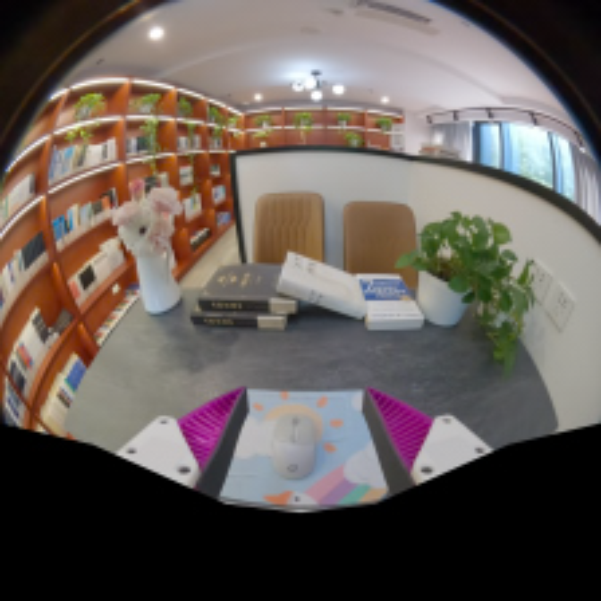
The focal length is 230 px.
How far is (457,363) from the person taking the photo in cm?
41.2

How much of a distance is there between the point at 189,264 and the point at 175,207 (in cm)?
235.0

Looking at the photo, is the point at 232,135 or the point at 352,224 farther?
the point at 232,135

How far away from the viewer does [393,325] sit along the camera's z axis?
509 mm

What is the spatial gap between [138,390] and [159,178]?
2325 millimetres

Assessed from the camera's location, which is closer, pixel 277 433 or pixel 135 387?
pixel 277 433

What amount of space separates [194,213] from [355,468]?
317.1 centimetres

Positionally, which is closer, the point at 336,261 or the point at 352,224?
the point at 352,224

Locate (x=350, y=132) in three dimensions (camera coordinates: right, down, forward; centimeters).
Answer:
(94.2, -320.8, 359.0)

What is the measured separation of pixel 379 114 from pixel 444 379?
4.85 m

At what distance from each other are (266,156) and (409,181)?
2.994 ft

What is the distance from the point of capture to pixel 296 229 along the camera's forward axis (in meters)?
1.35

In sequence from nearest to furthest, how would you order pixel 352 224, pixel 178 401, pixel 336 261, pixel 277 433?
pixel 277 433 → pixel 178 401 → pixel 352 224 → pixel 336 261

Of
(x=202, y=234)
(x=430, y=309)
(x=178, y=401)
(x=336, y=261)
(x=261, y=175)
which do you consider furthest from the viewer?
(x=202, y=234)

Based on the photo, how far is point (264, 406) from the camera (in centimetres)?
36.7

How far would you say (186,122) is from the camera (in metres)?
1.85

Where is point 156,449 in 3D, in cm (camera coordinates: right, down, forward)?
(-5.9, 6.2, 6.7)

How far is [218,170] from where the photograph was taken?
10.773 ft

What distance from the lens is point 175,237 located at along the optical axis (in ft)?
7.67

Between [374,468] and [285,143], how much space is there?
4.87 meters

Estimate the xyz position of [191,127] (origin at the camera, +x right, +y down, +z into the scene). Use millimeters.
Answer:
(-1346, -2124, 2040)

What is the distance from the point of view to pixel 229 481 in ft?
0.82

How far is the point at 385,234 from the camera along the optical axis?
1075 millimetres
